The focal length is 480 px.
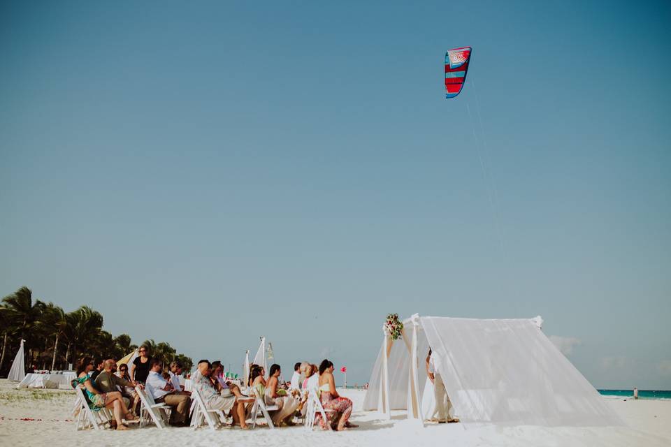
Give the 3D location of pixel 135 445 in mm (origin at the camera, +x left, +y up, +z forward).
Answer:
(2786, -3108, 6766)

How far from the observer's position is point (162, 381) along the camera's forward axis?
8969mm

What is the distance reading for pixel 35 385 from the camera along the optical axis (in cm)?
2427

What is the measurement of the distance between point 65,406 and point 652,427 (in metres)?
15.2

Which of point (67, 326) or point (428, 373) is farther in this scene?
point (67, 326)

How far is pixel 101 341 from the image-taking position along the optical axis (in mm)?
56250

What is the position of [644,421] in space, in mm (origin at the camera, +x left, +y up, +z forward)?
(-7941, -5099, 12469)

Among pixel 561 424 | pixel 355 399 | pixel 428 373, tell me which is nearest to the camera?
pixel 561 424

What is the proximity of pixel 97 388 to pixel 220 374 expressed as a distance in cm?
315

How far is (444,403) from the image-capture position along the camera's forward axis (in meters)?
10.9

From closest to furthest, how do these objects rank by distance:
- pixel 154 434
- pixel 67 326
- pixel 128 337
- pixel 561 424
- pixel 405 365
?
pixel 154 434
pixel 561 424
pixel 405 365
pixel 67 326
pixel 128 337

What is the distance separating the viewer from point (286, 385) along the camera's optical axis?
1745 centimetres

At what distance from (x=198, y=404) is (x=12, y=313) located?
42.6m

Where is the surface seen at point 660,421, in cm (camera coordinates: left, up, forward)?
(-852, -519, 1270)

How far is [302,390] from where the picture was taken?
1092 centimetres

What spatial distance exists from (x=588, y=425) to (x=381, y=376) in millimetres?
4826

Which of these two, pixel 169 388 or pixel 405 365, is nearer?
pixel 169 388

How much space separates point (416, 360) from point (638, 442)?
434 centimetres

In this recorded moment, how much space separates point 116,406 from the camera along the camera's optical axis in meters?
8.47

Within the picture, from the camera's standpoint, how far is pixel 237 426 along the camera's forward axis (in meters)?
9.20

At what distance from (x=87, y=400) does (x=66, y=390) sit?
1971 centimetres

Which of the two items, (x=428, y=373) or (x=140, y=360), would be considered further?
(x=428, y=373)

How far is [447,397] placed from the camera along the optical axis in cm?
1098
